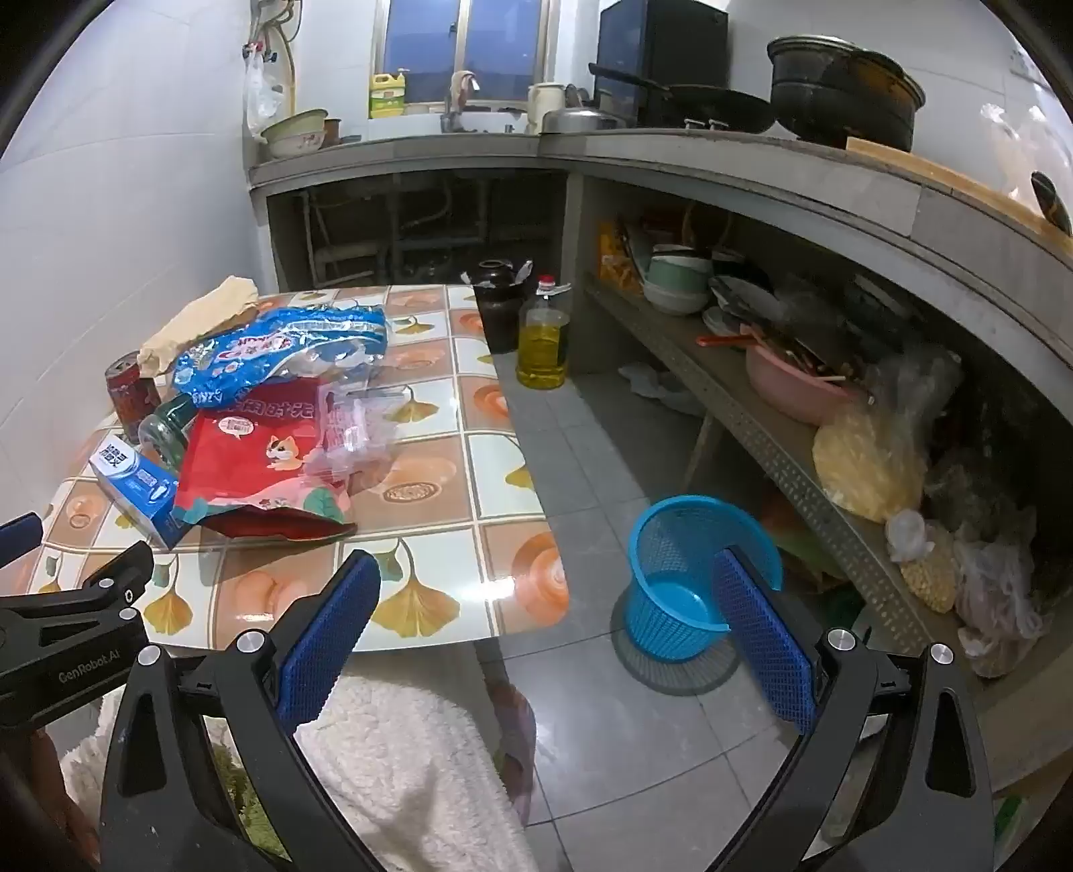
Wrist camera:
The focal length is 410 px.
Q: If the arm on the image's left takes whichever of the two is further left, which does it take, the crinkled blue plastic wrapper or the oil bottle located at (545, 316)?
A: The crinkled blue plastic wrapper
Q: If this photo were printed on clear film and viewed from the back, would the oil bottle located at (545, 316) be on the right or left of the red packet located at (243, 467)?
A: Left
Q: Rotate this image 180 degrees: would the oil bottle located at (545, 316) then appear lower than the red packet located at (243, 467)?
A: Yes
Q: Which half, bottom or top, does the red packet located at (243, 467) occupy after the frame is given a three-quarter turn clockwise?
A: Bottom
